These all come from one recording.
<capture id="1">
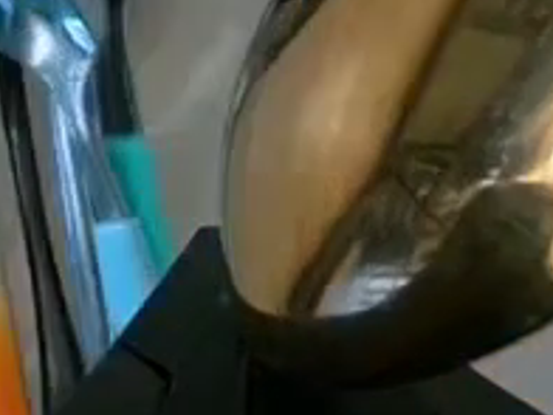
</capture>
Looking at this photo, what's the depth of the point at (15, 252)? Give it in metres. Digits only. 0.172
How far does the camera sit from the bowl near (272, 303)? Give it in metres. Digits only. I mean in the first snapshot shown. 0.076
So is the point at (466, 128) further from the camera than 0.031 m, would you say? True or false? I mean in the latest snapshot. True.
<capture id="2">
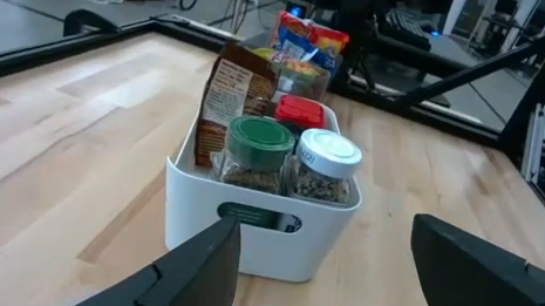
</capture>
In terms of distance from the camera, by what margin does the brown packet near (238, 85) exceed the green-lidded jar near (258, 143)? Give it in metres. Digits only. 0.146
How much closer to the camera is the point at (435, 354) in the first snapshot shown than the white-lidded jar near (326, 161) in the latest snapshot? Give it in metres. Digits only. 0.176
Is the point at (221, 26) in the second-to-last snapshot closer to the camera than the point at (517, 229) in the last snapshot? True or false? True.
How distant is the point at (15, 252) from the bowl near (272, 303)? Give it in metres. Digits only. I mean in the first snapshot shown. 0.108
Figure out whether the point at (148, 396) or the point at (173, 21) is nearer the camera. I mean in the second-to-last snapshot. point at (148, 396)
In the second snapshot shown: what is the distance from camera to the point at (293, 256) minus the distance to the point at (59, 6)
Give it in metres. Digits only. -3.375
